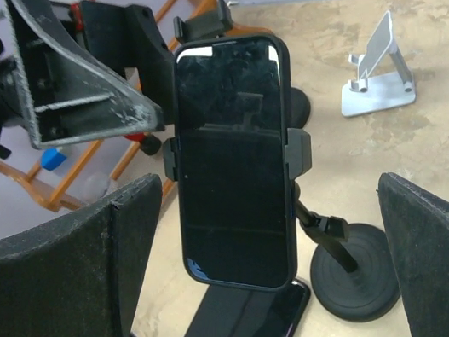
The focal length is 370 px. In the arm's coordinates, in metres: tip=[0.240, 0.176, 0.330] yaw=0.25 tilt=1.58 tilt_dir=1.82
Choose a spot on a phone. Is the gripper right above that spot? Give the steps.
Phone: pixel (233, 69)
Spot straight below the gripper: (431, 332)
Error right in the image ≈ -0.028 m
Error up in the image ≈ 0.090 m
Image right, in the arm's axes = (cos(yaw), sin(yaw)) = (cos(0.25), sin(0.25)) = (0.969, 0.247)
Image up, in the arm's axes = (-sin(yaw), cos(yaw)) = (-0.247, 0.969)
Move = error right · image right + error up · image up = -0.028 · (0.969, 0.247) + 0.090 · (-0.247, 0.969) = (-0.049, 0.080) m
Target = tip + move = (0.240, 0.176) + (-0.049, 0.080) = (0.191, 0.256) m
Distance to move = √((-0.049)² + 0.080²) = 0.094 m
Lined up (within 0.02 m)? 0.094 ≥ 0.02, so no
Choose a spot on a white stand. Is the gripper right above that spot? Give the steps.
White stand: pixel (376, 93)
Spot straight below the gripper: (431, 332)
Error right in the image ≈ 0.006 m, after correcting for the viewing angle (in raw pixels, the point is left of the landing spot)
Error up in the image ≈ 0.324 m
Image right, in the arm's axes = (cos(yaw), sin(yaw)) = (cos(0.25), sin(0.25)) = (0.969, 0.247)
Image up, in the arm's axes = (-sin(yaw), cos(yaw)) = (-0.247, 0.969)
Move = error right · image right + error up · image up = 0.006 · (0.969, 0.247) + 0.324 · (-0.247, 0.969) = (-0.074, 0.315) m
Target = tip + move = (0.240, 0.176) + (-0.074, 0.315) = (0.166, 0.491) m
Distance to move = √((-0.074)² + 0.315²) = 0.324 m
Lined up (within 0.02 m)? 0.324 ≥ 0.02, so no
